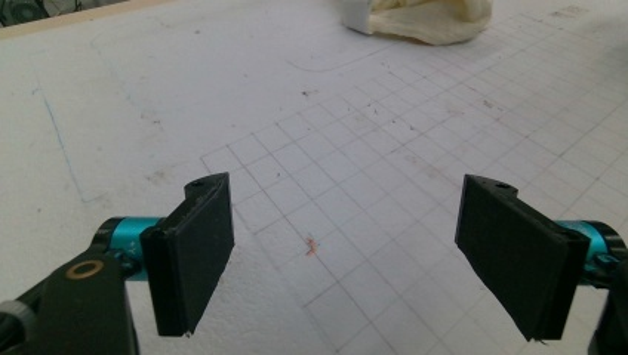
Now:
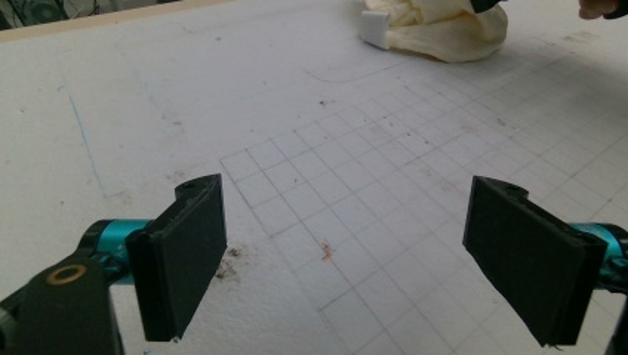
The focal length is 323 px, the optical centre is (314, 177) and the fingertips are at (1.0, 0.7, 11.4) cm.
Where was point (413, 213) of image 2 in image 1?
[399, 202]
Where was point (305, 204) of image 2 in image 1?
[289, 199]
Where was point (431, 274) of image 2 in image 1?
[418, 263]
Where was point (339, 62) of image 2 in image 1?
[322, 50]
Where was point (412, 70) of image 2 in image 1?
[397, 54]
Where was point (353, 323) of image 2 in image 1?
[338, 317]
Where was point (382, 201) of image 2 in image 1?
[367, 192]
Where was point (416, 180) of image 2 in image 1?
[402, 168]
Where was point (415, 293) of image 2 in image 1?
[401, 284]
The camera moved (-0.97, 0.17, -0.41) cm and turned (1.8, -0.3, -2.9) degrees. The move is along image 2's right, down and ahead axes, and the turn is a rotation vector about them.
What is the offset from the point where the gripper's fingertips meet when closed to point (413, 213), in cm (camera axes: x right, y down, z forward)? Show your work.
Match in image 1: (399, 202)
Lens distortion: small
Without the rotation = (399, 202) rotated by (-1.8, 0.3, 2.9) degrees = (399, 217)
Shift in x = 399 − 413 = -14 px
Pixels from centre = 399 − 314 = 85 px
Depth = (focal length × move right − pixels from centre × move ahead) / shift = (323 × (-0.97) − 85 × (-0.41)) / (-14) = (-313.31 − (-34.85)) / (-14) = -278.46 / (-14) = 19.9 cm
Right of the camera = (x − centre x) × depth / focal length = (413 − 314) × 19.9 / 323 = 6.1 cm
Down from the camera = (y − centre y) × depth / focal length = (213 − 177) × 19.9 / 323 = 2.2 cm
Offset = (right, down, depth) − fingertips = (6.1, 2.2, 19.9) − (1.0, 0.7, 11.4) = (5.1, 1.5, 8.5) cm
Is that point where the fingertips would close? no
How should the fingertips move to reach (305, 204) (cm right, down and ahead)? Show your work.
Match in image 1: (289, 199)
Lens distortion: small
Without the rotation = (289, 199) rotated by (-1.8, 0.3, 2.9) degrees = (289, 208)
Shift in x = 289 − 305 = -16 px
Pixels from centre = 289 − 314 = -25 px
Depth = (focal length × move right − pixels from centre × move ahead) / shift = (323 × (-0.97) − (-25) × (-0.41)) / (-16) = (-313.31 − 10.25) / (-16) = -323.56 / (-16) = 20.2 cm
Right of the camera = (x − centre x) × depth / focal length = (305 − 314) × 20.2 / 323 = -0.6 cm
Down from the camera = (y − centre y) × depth / focal length = (204 − 177) × 20.2 / 323 = 1.7 cm
Offset = (right, down, depth) − fingertips = (-0.6, 1.7, 20.2) − (1.0, 0.7, 11.4) = (-1.6, 1.0, 8.8) cm
Is that point where the fingertips would close? no
